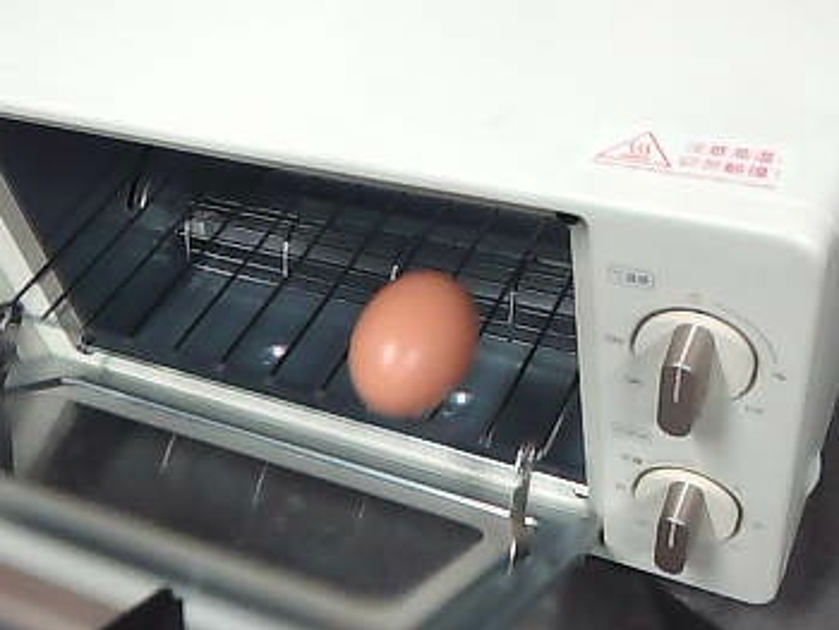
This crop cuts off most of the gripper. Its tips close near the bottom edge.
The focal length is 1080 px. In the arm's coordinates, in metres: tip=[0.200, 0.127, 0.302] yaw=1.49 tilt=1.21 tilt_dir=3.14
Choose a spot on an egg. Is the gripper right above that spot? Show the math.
Egg: pixel (418, 326)
Going straight down, the gripper lands: below the picture
Gap right in the picture ≈ -0.027 m
Gap up in the picture ≈ 0.237 m
Picture right, in the arm's axes = (cos(yaw), sin(yaw)) = (cos(1.49), sin(1.49)) = (0.081, 0.997)
Picture up, in the arm's axes = (-sin(yaw), cos(yaw)) = (-0.997, 0.081)
Move = gap right * picture right + gap up * picture up = -0.027 * (0.081, 0.997) + 0.237 * (-0.997, 0.081) = (-0.238, -0.008) m
Goal = tip + move = (0.200, 0.127) + (-0.238, -0.008) = (-0.038, 0.119) m
Distance to move = sqrt((-0.238)^2 + (-0.008)^2) = 0.238 m
Lined up (within 0.02 m)? 0.238 >= 0.02, so no
